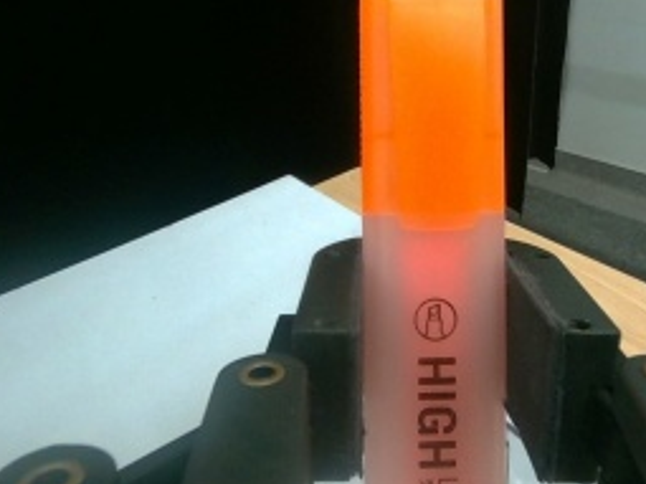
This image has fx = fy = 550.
Prompt: depth from camera for the highlighter seen at column 434, row 333
No need to be exact.
Response: Looks like 3 in.

Prompt: Judging from the image, how far is the spot at pixel column 191, row 257 from the highlighter seen at column 434, row 333? No need to be exact.
Response: They're about 15 in apart.

Prompt: Work out which of the spot at pixel column 616, row 24 and the spot at pixel column 414, row 272 is closer to the camera.
Response: The spot at pixel column 414, row 272 is in front.

Prompt: Range to the spot at pixel column 196, row 320? No need to be exact.
Response: I'd say 15 in.

